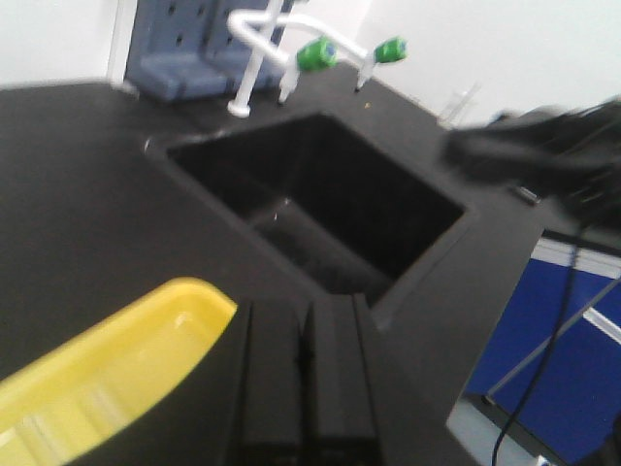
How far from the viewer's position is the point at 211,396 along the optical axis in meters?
0.083

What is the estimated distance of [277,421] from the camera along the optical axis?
80 mm

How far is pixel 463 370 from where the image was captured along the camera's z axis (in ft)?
2.026

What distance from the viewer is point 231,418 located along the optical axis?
7.6 centimetres

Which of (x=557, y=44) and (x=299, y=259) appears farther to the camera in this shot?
(x=557, y=44)

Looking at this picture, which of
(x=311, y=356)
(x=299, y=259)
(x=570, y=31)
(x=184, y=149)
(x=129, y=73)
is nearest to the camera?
(x=311, y=356)

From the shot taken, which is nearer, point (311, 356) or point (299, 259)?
point (311, 356)

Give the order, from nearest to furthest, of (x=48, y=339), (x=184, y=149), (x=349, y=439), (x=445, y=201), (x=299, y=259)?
(x=349, y=439) → (x=48, y=339) → (x=184, y=149) → (x=445, y=201) → (x=299, y=259)

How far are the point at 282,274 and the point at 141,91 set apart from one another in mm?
446

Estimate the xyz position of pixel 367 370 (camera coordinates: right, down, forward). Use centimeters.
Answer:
(1.3, 3.0, 9.2)

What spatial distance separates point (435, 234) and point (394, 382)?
0.980 m

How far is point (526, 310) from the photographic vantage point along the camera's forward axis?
1.307m

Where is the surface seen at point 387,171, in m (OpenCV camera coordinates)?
(0.195, -0.094, 1.058)

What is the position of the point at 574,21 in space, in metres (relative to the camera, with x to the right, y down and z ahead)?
(0.663, -0.462, 1.159)

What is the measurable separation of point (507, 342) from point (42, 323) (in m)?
1.310

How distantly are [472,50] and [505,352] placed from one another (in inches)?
34.80

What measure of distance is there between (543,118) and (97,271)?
444mm

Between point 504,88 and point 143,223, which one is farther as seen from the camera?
point 504,88

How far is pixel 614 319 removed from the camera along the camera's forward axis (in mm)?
1306

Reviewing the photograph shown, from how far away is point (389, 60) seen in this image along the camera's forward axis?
0.849 metres

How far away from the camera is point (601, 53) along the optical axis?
1.148 m

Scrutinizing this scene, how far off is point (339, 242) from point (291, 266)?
532mm

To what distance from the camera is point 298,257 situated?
3.547 ft
